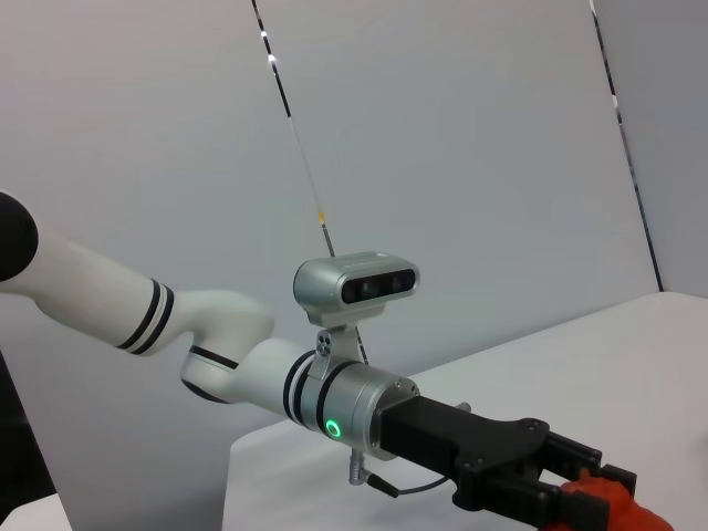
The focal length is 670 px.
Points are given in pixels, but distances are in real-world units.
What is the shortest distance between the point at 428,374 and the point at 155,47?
506mm

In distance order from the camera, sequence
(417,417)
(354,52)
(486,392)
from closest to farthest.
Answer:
(417,417)
(486,392)
(354,52)

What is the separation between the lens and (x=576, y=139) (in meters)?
0.860

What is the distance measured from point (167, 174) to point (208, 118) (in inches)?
3.22

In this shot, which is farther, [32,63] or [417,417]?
[32,63]

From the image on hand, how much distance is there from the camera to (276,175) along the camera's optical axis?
821 millimetres

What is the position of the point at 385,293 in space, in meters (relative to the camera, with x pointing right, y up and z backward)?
(0.017, -0.019, -0.484)

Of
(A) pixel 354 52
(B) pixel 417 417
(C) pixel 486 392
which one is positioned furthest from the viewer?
(A) pixel 354 52

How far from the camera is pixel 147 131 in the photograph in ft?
2.594

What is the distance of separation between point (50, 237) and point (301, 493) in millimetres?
312

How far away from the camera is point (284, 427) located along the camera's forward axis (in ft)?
2.601

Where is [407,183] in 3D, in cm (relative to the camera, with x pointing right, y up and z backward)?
(5.8, 10.7, -84.5)

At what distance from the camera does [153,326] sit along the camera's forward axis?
523 millimetres

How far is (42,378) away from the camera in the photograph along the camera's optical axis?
0.797 m

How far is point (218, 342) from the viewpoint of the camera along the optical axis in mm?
558

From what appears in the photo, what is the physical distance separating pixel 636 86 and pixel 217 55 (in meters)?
0.501

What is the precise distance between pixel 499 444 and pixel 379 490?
0.198 meters

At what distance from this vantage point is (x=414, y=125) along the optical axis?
0.836 meters

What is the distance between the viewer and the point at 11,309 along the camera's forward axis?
78.3 cm

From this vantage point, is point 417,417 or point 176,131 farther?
point 176,131

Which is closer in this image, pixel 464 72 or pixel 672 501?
pixel 672 501

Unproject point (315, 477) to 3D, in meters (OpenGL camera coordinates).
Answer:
(-0.043, -0.199, -0.637)

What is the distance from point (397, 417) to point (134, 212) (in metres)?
0.491
